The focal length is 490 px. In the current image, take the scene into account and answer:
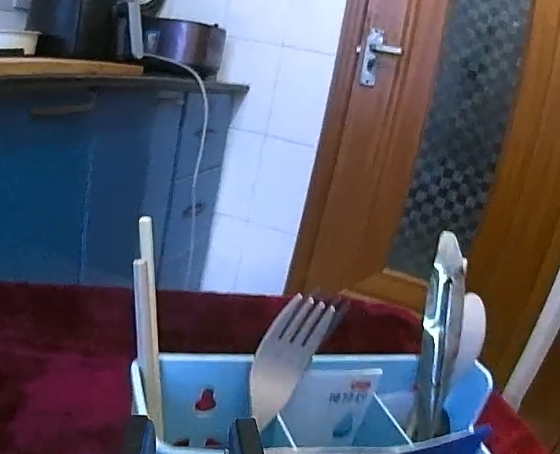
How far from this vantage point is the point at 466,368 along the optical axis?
0.827ft

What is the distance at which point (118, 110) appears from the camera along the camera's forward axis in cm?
87.2

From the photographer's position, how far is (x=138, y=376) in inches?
6.94

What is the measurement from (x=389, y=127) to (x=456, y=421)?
125.7cm

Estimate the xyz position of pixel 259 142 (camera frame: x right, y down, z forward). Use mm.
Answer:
(-62, -273, 1552)

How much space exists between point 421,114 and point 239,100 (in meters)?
0.568

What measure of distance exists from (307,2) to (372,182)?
594mm

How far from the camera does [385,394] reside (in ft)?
0.799

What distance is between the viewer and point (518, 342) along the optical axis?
1.481 metres

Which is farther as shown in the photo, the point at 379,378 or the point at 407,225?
the point at 407,225

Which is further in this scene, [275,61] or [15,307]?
[275,61]

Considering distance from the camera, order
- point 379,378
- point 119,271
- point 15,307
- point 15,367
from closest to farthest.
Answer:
1. point 379,378
2. point 15,367
3. point 15,307
4. point 119,271

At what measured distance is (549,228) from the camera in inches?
54.56

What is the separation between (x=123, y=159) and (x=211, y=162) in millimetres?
532

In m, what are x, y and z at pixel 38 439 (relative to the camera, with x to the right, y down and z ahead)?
(-0.147, 0.129, 0.251)

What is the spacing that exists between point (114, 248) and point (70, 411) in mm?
753

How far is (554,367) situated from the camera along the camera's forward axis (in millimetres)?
1275

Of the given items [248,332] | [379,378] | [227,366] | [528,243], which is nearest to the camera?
[227,366]

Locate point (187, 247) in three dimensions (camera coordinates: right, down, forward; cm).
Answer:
(-28.0, 6.0, 145.7)

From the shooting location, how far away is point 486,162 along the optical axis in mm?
1398

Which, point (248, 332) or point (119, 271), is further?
point (119, 271)

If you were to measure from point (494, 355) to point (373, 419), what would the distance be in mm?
1486

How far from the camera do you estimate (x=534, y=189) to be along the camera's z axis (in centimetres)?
137.5
